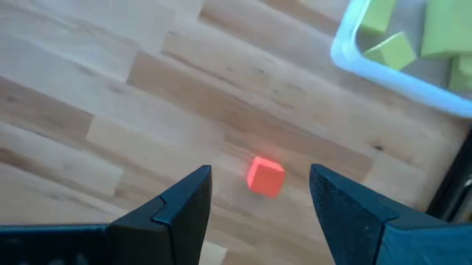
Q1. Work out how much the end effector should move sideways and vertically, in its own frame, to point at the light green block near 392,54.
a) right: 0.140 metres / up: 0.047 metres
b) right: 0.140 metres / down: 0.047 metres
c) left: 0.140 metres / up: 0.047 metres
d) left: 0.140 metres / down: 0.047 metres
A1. a) right: 0.140 metres / up: 0.047 metres

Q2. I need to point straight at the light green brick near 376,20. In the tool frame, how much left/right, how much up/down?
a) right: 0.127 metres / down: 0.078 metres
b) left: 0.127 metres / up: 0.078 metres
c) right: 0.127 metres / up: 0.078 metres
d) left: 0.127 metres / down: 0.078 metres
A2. c) right: 0.127 metres / up: 0.078 metres

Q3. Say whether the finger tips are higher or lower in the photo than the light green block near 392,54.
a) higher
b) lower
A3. b) lower

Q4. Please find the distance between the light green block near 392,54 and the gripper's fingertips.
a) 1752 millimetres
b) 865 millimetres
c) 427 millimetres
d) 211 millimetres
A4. d) 211 millimetres

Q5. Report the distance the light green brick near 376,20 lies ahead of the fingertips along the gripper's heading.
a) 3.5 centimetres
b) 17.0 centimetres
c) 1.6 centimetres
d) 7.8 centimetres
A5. b) 17.0 centimetres

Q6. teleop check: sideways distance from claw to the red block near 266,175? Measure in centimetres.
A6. right: 1.6 centimetres

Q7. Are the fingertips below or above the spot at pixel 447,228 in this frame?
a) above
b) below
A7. a) above

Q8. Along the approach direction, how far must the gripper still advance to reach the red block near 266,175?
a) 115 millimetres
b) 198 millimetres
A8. a) 115 millimetres

